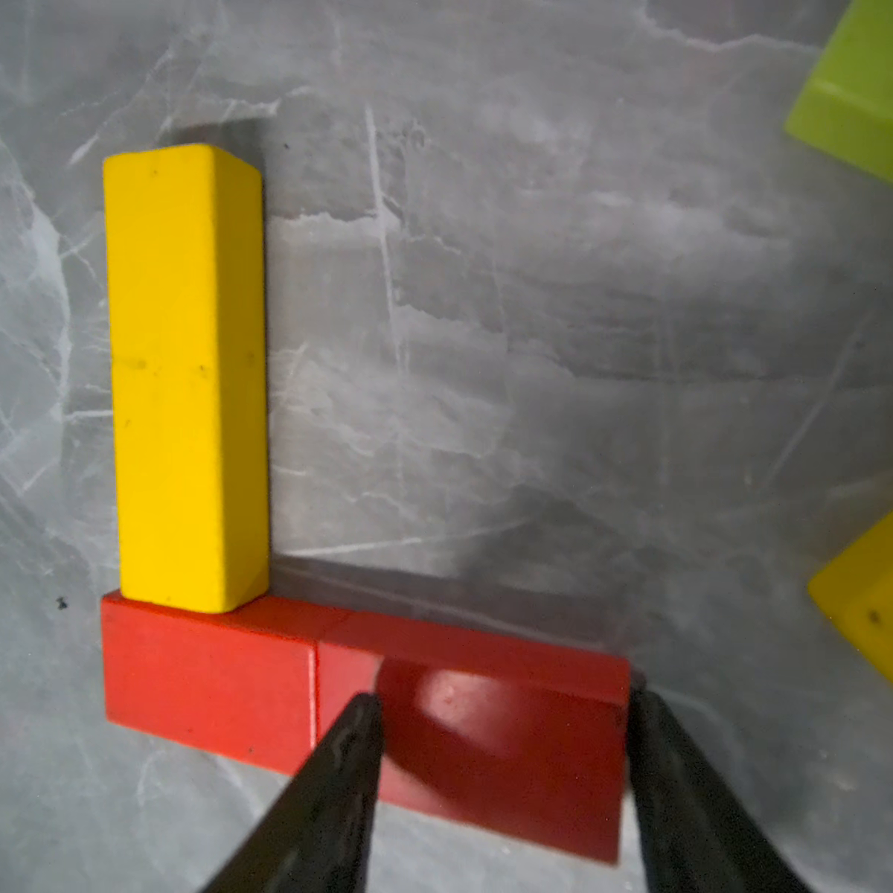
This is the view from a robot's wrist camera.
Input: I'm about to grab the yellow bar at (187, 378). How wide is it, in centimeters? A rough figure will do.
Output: 3 centimeters
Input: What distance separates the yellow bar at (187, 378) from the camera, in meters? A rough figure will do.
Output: 0.10 meters
